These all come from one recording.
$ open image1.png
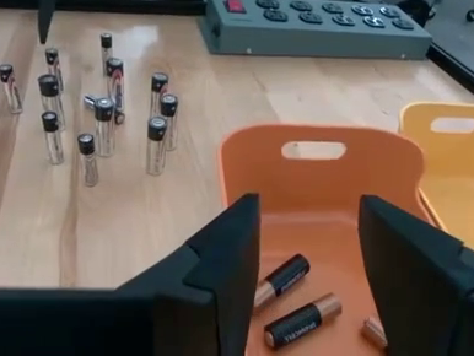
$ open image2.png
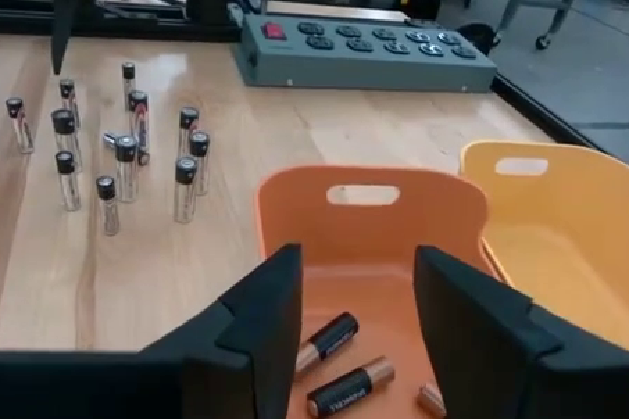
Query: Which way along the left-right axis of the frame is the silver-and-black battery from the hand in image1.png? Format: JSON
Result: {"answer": "left"}
